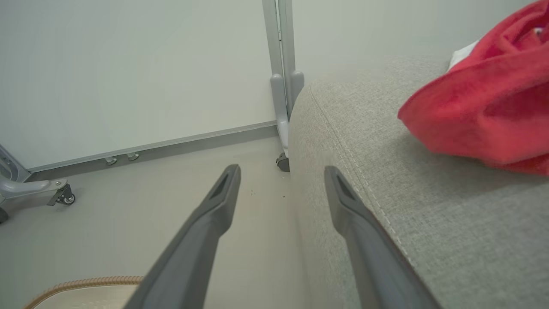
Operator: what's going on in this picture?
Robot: a gripper's two dark fingers point down past the edge of a light grey fabric surface with red cloth on it, with white panels on wheeled stands behind.
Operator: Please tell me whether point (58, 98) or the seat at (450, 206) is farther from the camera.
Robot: I'd go with point (58, 98).
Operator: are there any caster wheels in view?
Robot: yes, on the stands
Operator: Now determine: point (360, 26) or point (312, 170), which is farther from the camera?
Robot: That's point (360, 26).
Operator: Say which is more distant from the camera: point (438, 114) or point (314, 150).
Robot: My answer is point (314, 150).
